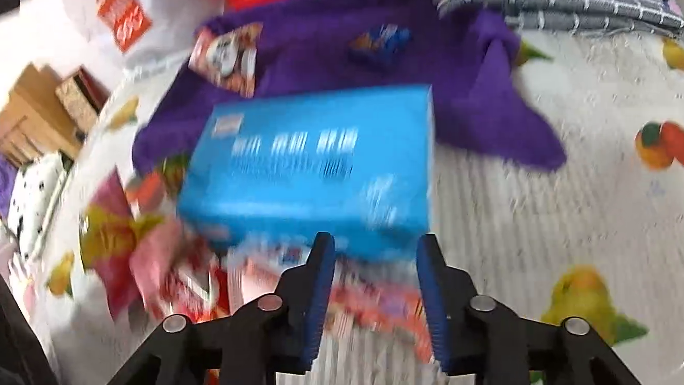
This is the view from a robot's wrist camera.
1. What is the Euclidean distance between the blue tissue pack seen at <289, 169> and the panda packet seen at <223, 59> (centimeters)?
The actual distance between the blue tissue pack seen at <289, 169> and the panda packet seen at <223, 59> is close to 19.5 centimeters.
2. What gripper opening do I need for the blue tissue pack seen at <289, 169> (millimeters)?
Width-wise, the blue tissue pack seen at <289, 169> comes in at 89 millimeters.
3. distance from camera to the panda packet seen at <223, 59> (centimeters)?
Measured from the camera, the panda packet seen at <223, 59> is 28.5 centimeters away.
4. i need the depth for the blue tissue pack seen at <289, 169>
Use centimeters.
The depth of the blue tissue pack seen at <289, 169> is 16.2 centimeters.
